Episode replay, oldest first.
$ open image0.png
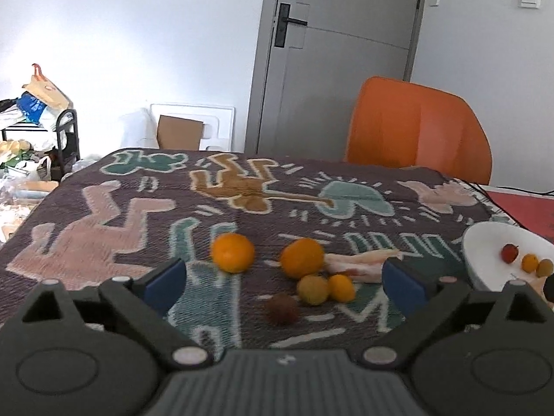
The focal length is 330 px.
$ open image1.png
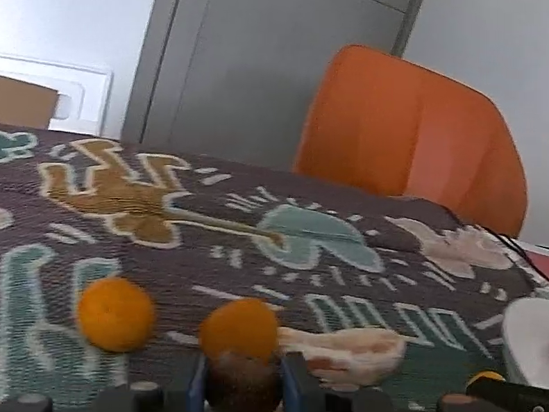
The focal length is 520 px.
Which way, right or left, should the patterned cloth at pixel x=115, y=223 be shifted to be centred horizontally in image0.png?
Right

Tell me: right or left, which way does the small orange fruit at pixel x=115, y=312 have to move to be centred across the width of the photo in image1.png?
Right

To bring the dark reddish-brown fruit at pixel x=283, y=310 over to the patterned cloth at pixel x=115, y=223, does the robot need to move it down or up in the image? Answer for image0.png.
Up

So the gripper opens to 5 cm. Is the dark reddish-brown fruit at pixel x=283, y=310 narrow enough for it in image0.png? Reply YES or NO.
YES

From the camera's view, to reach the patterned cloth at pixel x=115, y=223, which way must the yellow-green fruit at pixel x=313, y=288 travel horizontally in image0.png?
Left

